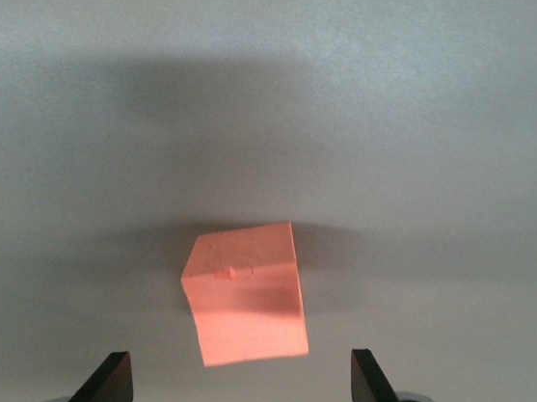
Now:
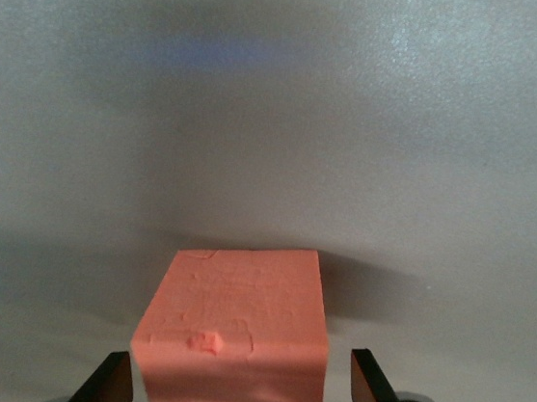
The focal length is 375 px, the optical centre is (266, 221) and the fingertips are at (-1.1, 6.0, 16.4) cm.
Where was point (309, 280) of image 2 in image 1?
[285, 236]
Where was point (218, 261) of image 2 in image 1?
[226, 236]
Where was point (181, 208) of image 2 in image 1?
[198, 204]
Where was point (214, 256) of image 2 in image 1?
[223, 234]
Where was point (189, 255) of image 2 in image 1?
[206, 236]
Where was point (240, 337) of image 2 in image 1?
[244, 267]
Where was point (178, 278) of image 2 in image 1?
[202, 247]
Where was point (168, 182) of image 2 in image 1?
[188, 186]
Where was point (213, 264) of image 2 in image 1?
[223, 238]
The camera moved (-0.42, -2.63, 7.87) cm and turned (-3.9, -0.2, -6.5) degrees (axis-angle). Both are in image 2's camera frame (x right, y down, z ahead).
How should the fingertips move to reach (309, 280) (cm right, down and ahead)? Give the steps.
Same point in image 1: (285, 236)
Lens distortion: small
Without the rotation = (285, 236) rotated by (3.9, 0.2, 6.5) degrees = (286, 213)
Shift in y = 213 - 280 = -67 px
Pixels from centre = 213 - 221 = -8 px
Depth = (focal length * move down - pixels from centre * move ahead) / shift = (375 * (-2.63) - (-8) * 7.87) / (-67) = (-986.25 - (-62.96)) / (-67) = -923.29 / (-67) = 13.8 cm
Right of the camera = (x - centre x) * depth / focal length = (309 - 266) * 13.8 / 375 = 1.6 cm
Down from the camera = (y - centre y) * depth / focal length = (280 - 221) * 13.8 / 375 = 2.2 cm
From the fingertips = (right, down, depth) - fingertips = (1.6, 2.2, 13.8) - (-1.1, 6.0, 16.4) = (2.7, -3.8, -2.6) cm
Between the fingers? no
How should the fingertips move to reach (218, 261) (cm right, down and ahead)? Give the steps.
Same point in image 1: (226, 236)
Lens distortion: small
Without the rotation = (226, 236) rotated by (3.9, 0.2, 6.5) degrees = (227, 206)
Shift in y = 206 - 261 = -55 px
Pixels from centre = 206 - 221 = -15 px
Depth = (focal length * move down - pixels from centre * move ahead) / shift = (375 * (-2.63) - (-15) * 7.87) / (-55) = (-986.25 - (-118.05)) / (-55) = -868.2 / (-55) = 15.8 cm
Right of the camera = (x - centre x) * depth / focal length = (218 - 266) * 15.8 / 375 = -2.0 cm
Down from the camera = (y - centre y) * depth / focal length = (261 - 221) * 15.8 / 375 = 1.7 cm
From the fingertips = (right, down, depth) - fingertips = (-2.0, 1.7, 15.8) - (-1.1, 6.0, 16.4) = (-0.9, -4.3, -0.6) cm
Between the fingers? no
